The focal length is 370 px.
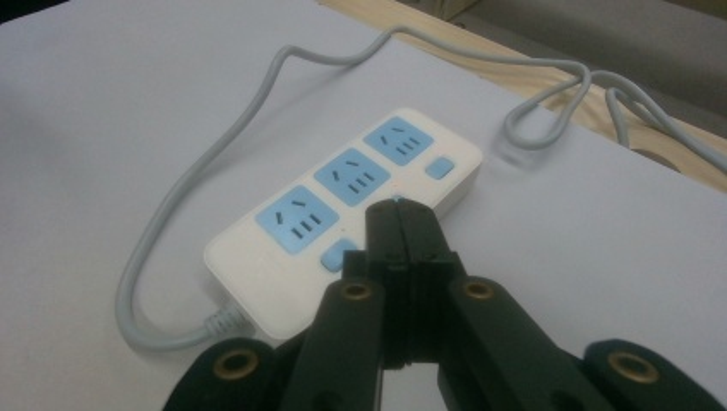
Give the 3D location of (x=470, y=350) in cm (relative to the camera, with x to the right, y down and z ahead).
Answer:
(1.8, 2.4, 6.2)

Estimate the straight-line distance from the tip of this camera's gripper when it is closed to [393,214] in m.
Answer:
0.004

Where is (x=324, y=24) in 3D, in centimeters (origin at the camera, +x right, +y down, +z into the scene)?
(-3.9, -18.7, 38.3)

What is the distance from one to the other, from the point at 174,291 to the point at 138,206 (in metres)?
0.072

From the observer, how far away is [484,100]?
12.30 inches

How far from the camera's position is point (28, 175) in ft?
0.844

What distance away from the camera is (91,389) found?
0.178 meters

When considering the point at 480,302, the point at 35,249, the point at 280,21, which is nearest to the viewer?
the point at 480,302

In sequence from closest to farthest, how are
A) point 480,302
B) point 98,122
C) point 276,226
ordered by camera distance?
point 480,302
point 276,226
point 98,122

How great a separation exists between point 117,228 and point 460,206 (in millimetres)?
220

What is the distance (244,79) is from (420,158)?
0.187 meters

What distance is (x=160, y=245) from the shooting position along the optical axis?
0.225 m

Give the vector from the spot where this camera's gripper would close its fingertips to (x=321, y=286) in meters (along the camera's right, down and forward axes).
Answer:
(-0.029, 0.033, 0.067)

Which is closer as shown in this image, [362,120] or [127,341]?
[127,341]

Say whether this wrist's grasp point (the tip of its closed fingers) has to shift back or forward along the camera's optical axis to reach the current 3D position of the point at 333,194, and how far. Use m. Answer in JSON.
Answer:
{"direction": "forward", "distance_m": 0.100}

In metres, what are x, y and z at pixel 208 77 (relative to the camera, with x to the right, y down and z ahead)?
(-0.136, -0.112, 0.326)

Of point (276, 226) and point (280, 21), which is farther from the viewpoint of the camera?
point (280, 21)

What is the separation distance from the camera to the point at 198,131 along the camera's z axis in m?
0.286

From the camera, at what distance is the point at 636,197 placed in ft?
0.832

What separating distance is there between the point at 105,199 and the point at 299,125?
5.59 inches

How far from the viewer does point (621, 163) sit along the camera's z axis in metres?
0.273

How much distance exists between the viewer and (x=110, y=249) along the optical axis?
22.4 cm

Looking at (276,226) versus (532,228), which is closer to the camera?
(276,226)

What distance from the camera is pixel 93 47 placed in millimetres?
351

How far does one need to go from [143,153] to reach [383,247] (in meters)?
0.251

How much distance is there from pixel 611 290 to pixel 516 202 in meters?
0.074

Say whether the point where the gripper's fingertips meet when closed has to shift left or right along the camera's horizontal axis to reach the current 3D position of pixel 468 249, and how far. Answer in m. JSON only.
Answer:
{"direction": "right", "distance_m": 0.056}
